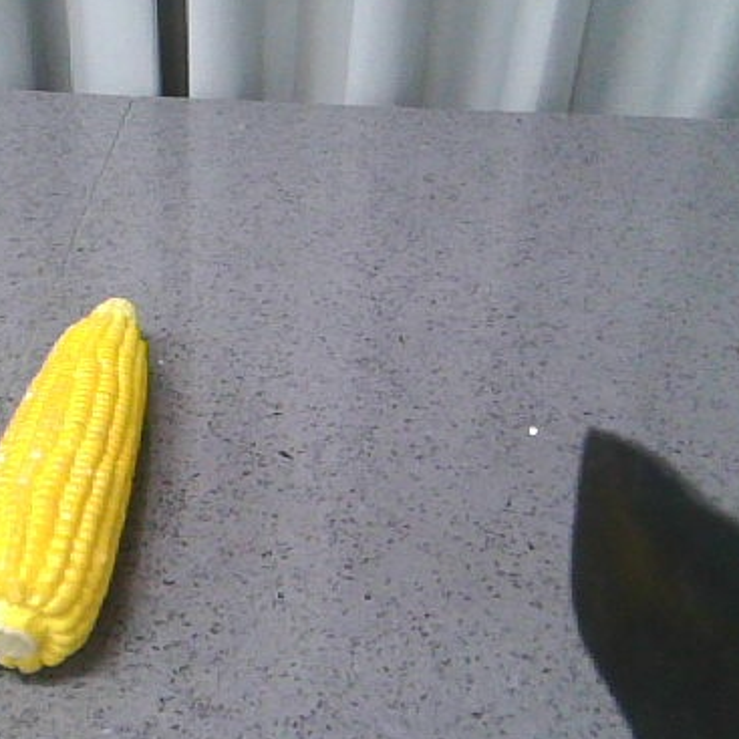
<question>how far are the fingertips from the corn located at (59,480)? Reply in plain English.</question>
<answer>The distance separating the corn located at (59,480) from the fingertips is 22.5 centimeters.</answer>
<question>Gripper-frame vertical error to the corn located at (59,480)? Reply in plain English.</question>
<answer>In the end effector's frame, the vertical correction needed to align with the corn located at (59,480) is 10.9 centimeters down.</answer>
